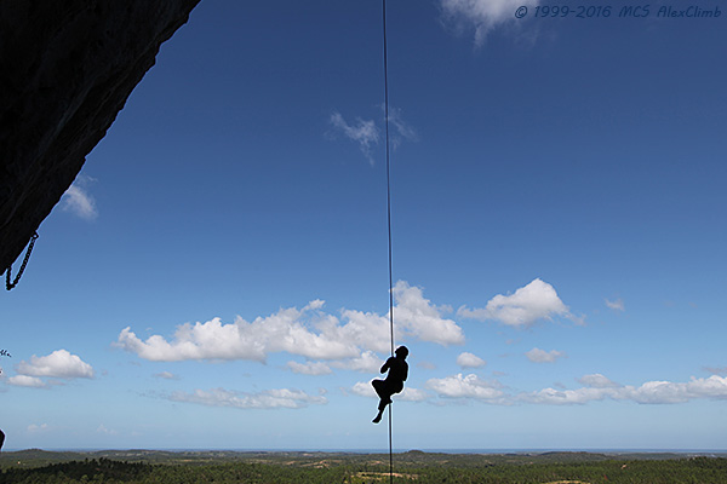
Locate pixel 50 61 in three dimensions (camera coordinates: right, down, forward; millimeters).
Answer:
(-4370, -2528, 6336)

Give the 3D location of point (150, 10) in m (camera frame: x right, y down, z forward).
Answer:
(-3.71, -4.05, 7.92)

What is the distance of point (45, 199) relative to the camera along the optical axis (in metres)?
9.97

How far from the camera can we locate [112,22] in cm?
713

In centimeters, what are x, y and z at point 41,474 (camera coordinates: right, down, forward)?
(-5406, 3920, 7631)

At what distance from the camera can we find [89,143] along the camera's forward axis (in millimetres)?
10609

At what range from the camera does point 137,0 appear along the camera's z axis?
752 centimetres

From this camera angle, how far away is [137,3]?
7543mm

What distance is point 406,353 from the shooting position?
36.7 feet

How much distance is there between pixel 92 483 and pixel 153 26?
301 feet

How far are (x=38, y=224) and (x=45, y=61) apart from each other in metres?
5.57

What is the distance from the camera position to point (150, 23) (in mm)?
8125

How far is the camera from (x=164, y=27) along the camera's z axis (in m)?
8.88

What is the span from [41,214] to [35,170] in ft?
12.1

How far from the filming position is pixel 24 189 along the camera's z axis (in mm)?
7406

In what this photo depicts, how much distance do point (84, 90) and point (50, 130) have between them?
35.5 inches
